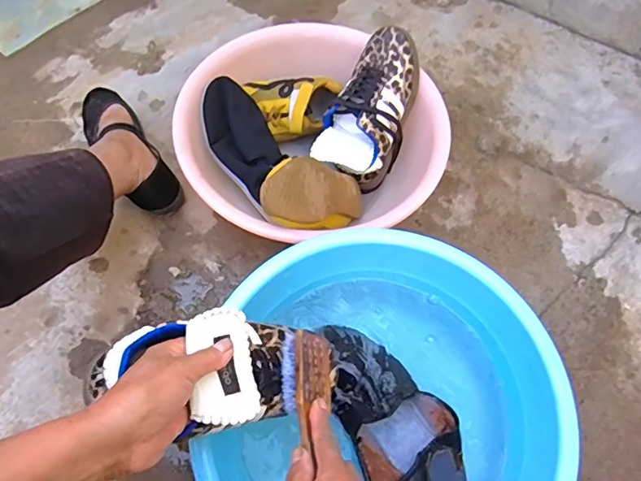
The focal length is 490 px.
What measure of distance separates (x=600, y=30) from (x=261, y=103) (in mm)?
632

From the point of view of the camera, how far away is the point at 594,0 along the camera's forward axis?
2.806ft

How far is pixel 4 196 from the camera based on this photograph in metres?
0.46

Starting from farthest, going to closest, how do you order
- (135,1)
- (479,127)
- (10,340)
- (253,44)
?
(135,1)
(479,127)
(253,44)
(10,340)

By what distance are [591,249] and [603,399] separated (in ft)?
0.71

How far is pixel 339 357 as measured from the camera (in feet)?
1.90

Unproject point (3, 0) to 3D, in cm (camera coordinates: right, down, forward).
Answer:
(-61.7, -46.8, 95.7)

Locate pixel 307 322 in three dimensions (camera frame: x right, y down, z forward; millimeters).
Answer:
(-15, 99, 593)

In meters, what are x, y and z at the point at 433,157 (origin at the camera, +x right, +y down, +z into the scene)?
(0.152, -0.112, 0.658)

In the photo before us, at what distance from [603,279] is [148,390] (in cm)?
64.4

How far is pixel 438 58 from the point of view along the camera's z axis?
0.89 meters

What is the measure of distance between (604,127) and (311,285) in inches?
23.09

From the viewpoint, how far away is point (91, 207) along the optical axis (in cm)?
56.0

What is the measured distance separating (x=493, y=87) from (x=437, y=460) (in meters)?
0.63

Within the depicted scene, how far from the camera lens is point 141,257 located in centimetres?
69.3

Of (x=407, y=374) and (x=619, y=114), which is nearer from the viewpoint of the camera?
(x=407, y=374)

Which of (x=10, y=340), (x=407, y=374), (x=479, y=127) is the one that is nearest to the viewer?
(x=407, y=374)

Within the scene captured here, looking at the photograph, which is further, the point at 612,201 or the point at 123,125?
the point at 612,201

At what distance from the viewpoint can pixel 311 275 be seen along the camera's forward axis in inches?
22.79

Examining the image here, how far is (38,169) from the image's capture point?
0.51 m

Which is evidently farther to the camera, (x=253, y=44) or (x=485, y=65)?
(x=485, y=65)

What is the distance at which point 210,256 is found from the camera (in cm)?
70.0

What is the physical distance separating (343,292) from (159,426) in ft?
1.00
